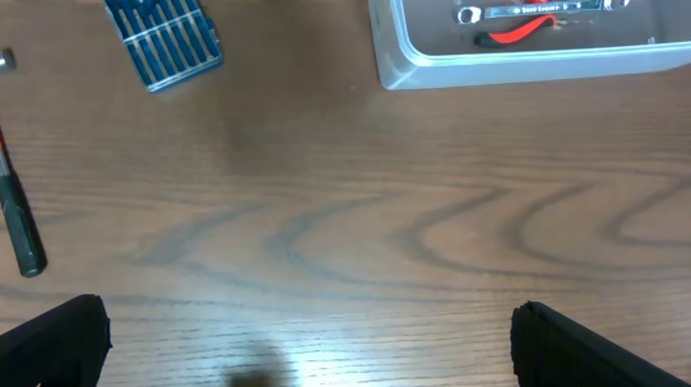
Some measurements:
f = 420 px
### How far does the TCP still need to travel forward to reach the level of the blue drill-bit case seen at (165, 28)?
29.3 centimeters.

### How far does the TCP still need to travel forward to reach the level of the dark rounded handle seen at (32, 261)?
18.4 centimeters.

### To point the jaws dead-on at the blue drill-bit case, how much should they move horizontally and vertically in the tool frame?
12.3 centimeters to the left and 3.0 centimeters up.

### how far sideways is the dark rounded handle seen at (32, 261) from the tool tip
21.5 centimeters to the left.

